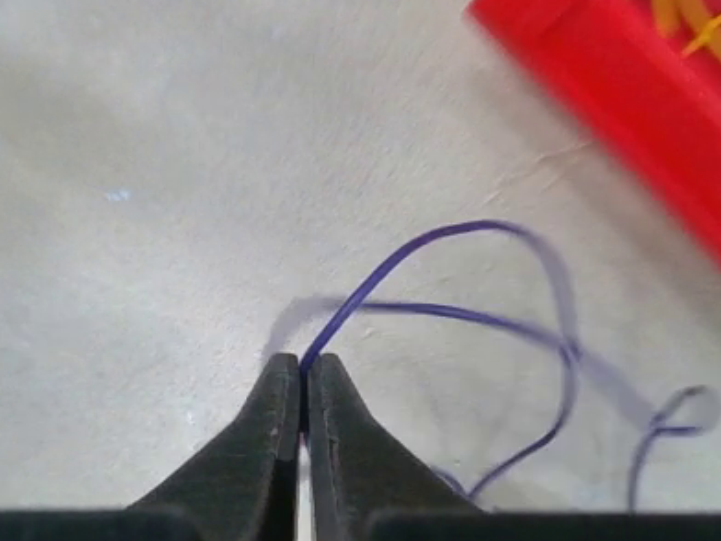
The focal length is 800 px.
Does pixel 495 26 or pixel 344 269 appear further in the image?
pixel 344 269

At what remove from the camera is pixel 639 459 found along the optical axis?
226 mm

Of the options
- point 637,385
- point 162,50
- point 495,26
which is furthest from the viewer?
point 637,385

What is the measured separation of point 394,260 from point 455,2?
0.067 metres

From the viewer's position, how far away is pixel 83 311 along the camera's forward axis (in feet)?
0.691

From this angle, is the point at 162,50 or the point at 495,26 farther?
the point at 162,50

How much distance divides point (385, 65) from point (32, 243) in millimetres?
104

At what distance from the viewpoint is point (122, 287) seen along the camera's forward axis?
0.210 metres

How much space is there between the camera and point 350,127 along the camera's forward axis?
0.683 feet

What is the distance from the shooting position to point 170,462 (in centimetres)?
21.8

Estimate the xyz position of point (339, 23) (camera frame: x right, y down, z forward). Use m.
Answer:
(-0.006, -0.063, 0.204)

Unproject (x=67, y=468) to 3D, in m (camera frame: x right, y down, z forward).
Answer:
(-0.082, 0.055, 0.217)

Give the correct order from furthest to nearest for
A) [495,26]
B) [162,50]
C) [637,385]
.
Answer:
1. [637,385]
2. [162,50]
3. [495,26]

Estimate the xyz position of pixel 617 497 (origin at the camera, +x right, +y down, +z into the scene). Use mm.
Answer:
(72, 64, 227)

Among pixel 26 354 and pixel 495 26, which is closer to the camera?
pixel 495 26

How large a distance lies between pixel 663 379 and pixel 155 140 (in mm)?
151

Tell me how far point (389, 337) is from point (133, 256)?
0.072m

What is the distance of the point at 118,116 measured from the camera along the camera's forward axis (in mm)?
204

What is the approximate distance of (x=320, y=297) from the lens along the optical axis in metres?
0.214

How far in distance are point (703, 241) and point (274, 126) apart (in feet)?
0.352

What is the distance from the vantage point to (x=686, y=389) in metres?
0.224

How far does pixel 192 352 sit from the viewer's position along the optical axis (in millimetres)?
214

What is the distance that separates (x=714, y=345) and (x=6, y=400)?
0.637 feet
